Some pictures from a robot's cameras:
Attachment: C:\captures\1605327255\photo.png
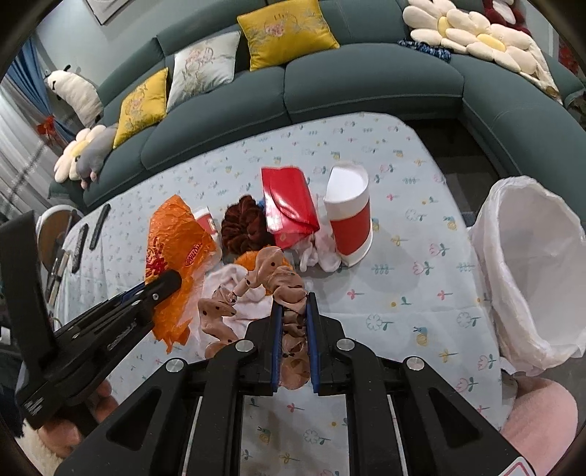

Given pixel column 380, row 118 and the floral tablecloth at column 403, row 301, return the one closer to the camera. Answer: the floral tablecloth at column 403, row 301
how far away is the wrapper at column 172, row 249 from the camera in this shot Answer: around 0.174 meters
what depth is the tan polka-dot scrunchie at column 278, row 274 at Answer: around 0.118 meters
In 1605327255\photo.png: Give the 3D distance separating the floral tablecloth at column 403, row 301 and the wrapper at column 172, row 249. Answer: around 0.221 meters
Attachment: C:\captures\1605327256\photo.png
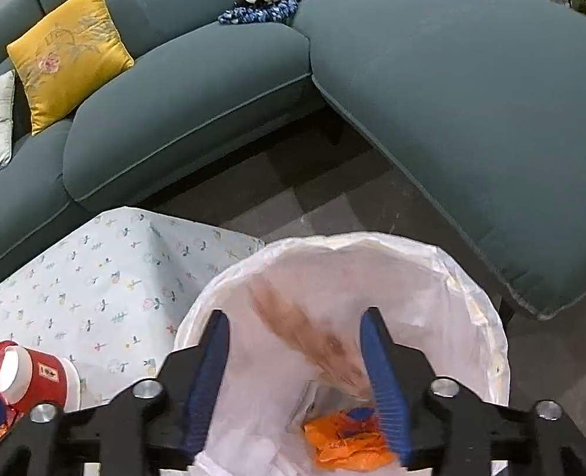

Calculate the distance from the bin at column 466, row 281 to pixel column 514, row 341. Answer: around 0.507 meters
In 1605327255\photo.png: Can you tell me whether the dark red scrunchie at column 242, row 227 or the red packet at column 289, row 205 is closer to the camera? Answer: the red packet
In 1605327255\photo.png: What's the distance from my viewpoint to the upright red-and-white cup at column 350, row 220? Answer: around 0.191 meters
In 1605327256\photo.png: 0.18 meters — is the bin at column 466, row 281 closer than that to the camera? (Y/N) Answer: N
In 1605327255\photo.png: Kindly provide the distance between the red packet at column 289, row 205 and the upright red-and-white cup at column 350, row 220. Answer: around 0.062 meters
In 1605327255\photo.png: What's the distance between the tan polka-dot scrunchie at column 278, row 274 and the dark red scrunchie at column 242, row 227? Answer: around 0.167 meters
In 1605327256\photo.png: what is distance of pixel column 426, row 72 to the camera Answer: around 0.532 meters
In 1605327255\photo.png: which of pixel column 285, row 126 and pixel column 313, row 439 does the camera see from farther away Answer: pixel column 285, row 126
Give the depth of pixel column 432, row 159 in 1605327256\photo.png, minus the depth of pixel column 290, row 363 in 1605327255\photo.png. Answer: 0.378 meters
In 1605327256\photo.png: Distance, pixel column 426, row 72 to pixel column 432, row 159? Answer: around 0.172 meters
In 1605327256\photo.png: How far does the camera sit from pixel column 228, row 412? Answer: around 0.298 meters
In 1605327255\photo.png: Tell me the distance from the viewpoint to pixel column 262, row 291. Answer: around 0.217 meters
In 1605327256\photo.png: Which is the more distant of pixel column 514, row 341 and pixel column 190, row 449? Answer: pixel column 514, row 341
